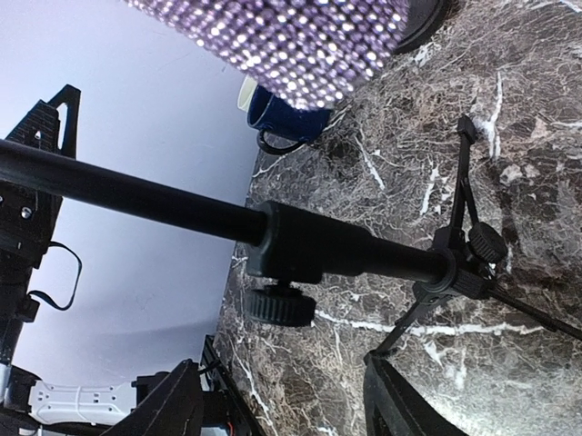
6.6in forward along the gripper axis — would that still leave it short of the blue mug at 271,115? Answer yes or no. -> Yes
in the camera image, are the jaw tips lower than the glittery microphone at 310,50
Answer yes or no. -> Yes
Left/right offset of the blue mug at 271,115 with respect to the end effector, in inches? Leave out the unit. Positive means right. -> -0.6
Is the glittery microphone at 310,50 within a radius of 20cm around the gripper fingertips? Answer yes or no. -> Yes
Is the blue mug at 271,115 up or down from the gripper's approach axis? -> up
